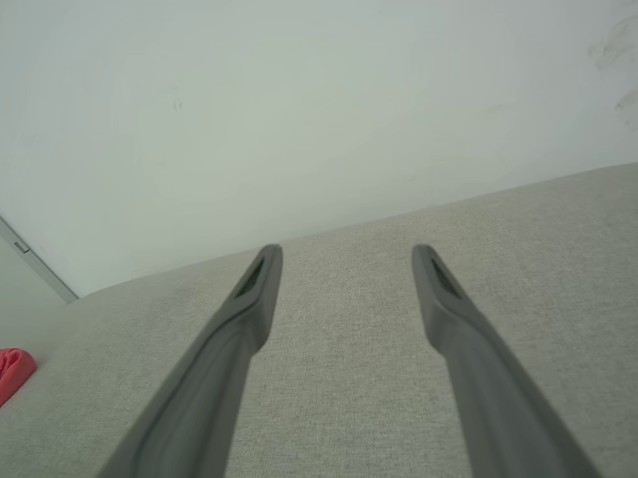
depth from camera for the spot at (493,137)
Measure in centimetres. approx. 54.6 centimetres
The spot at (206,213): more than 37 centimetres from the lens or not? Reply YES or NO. YES
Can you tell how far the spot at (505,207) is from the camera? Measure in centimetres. approx. 38.2 centimetres
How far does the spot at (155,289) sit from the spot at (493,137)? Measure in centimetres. approx. 63.5 centimetres
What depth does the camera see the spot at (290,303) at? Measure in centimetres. approx. 36.9 centimetres
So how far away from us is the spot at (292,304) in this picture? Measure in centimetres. approx. 36.5 centimetres
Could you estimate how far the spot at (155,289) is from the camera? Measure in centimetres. approx. 55.3 centimetres
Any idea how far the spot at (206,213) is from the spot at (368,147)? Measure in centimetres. approx. 39.4 centimetres
